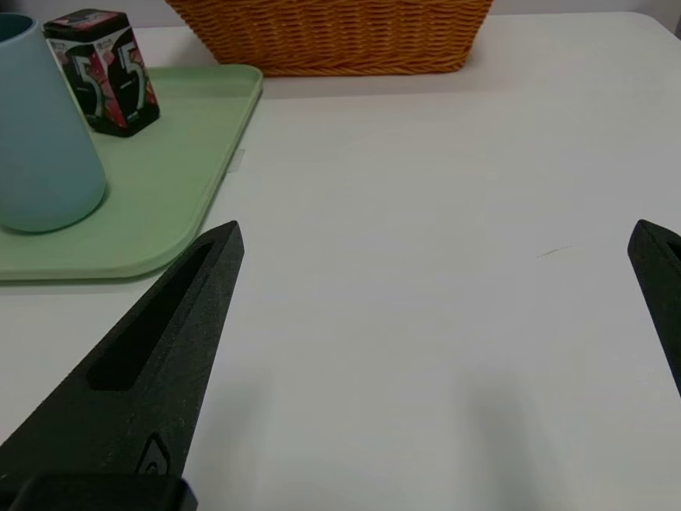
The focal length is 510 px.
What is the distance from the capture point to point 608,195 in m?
0.295

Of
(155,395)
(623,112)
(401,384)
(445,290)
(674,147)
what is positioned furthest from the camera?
(623,112)

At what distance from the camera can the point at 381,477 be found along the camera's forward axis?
18.5cm

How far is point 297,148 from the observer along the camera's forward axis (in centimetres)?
37.1

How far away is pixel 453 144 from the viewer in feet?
1.169

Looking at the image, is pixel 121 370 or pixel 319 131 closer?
pixel 121 370

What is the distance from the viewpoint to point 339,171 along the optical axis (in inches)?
13.50

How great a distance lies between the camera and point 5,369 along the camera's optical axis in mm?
245

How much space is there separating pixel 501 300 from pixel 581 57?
33.5cm

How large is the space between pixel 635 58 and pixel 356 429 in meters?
0.442

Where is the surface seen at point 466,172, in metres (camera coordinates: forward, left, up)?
(0.329, -0.084, 0.056)

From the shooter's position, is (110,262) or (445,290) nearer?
(445,290)

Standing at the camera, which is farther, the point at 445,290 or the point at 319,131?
the point at 319,131

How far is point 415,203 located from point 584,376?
14.5cm

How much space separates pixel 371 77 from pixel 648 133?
235 mm

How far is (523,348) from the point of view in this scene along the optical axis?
8.63 inches

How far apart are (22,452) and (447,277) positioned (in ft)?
0.702

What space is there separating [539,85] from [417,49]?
109mm

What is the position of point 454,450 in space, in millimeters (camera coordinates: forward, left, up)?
(188, -44, -75)

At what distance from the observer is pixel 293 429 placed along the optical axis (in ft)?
0.670

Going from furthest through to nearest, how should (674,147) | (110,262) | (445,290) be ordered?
(674,147)
(110,262)
(445,290)

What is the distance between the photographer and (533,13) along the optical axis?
0.554 m

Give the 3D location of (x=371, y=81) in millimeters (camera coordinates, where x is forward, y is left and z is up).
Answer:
(448, -29, 155)
